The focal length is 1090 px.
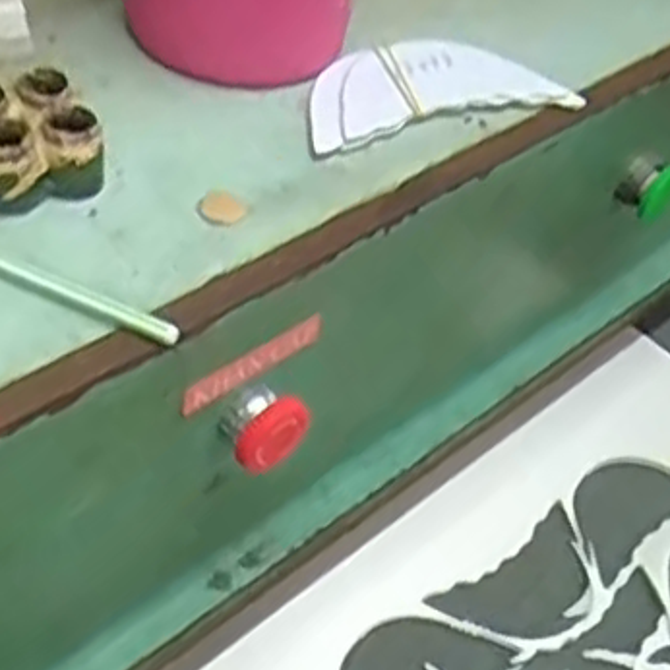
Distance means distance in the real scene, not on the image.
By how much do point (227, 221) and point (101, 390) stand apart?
0.106m

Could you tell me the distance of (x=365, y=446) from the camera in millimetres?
648

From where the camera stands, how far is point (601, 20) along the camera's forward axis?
0.670 metres

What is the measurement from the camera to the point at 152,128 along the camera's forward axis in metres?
0.527

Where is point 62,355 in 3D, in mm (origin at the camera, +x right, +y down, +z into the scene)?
(-104, 8, 416)

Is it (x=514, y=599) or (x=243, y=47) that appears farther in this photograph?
(x=514, y=599)

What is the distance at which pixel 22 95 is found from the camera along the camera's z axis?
481 millimetres

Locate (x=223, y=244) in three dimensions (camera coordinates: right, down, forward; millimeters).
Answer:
(-48, -39, 476)

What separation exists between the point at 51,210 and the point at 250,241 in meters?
0.088

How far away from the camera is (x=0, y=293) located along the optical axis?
431 millimetres

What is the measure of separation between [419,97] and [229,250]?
6.46 inches

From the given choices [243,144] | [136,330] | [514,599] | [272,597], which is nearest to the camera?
[136,330]

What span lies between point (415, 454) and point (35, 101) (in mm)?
314

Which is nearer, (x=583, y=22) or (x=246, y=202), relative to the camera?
(x=246, y=202)

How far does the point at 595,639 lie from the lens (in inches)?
27.84

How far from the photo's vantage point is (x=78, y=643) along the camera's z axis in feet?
1.743

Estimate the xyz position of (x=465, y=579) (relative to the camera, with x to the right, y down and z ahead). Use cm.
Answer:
(8.8, 16.5, 72.6)

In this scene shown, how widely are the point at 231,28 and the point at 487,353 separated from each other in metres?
0.387

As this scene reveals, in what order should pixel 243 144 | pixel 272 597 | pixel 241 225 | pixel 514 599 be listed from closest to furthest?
pixel 241 225 → pixel 243 144 → pixel 272 597 → pixel 514 599

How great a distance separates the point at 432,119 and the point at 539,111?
68mm

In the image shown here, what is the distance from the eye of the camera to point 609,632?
2.335 feet

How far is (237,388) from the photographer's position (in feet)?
1.612
